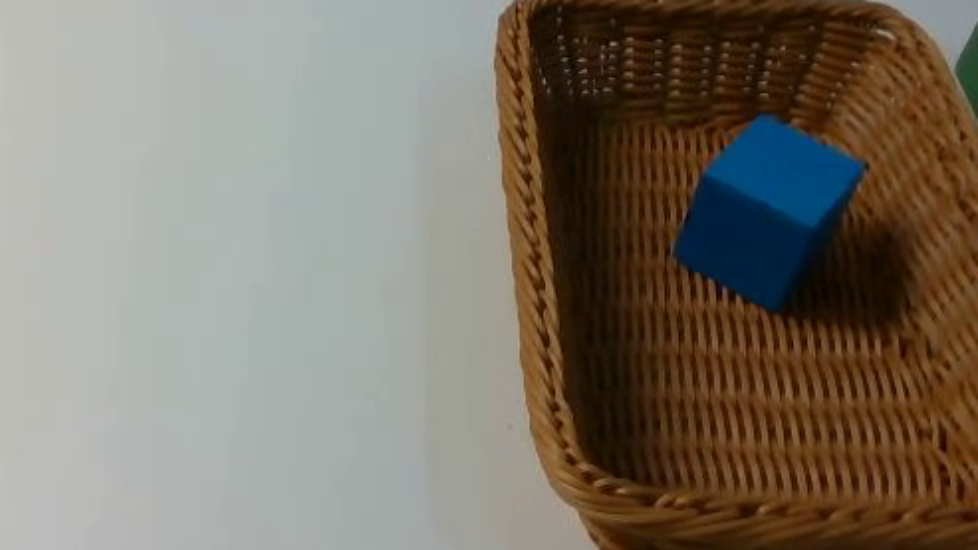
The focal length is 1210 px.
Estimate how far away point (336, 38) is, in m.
0.66
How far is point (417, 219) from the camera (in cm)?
56.6
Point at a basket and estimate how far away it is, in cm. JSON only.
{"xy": [721, 433], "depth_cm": 47.7}
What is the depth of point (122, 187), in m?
0.57
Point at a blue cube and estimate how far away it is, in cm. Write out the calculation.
Location: (772, 195)
Edge pixels: (726, 287), (803, 133)
Apparent size = sqrt((803 - 726)^2 + (287 - 133)^2) = 172 px
True size ≈ 7.1 cm
Depth = focal length * true size / apparent size = 1210 * 7.1 / 172 = 49.9 cm
